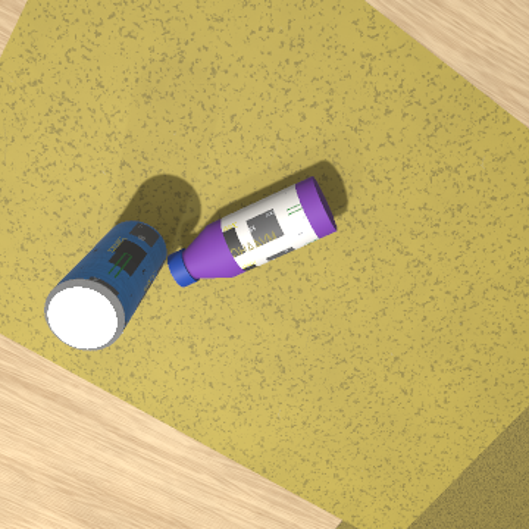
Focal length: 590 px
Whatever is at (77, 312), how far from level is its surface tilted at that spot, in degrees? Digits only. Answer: 0
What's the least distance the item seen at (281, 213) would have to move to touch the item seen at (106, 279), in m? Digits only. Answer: 0.006
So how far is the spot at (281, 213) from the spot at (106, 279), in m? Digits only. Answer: 0.138
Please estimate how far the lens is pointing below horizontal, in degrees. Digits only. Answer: 68
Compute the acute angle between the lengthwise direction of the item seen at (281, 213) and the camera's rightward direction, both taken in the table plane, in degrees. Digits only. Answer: 27
